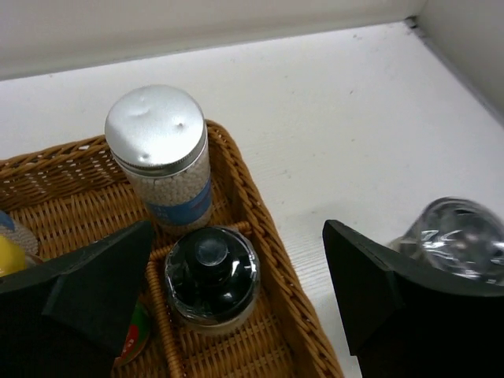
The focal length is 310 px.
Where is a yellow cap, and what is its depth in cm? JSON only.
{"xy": [12, 256], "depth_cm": 10.3}
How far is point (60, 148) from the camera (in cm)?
28.1
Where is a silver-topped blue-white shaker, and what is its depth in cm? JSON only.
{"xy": [157, 153], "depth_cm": 17.3}
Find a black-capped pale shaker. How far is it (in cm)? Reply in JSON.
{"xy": [211, 276], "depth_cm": 16.4}
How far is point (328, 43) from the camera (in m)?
0.492
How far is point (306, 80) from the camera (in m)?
0.443
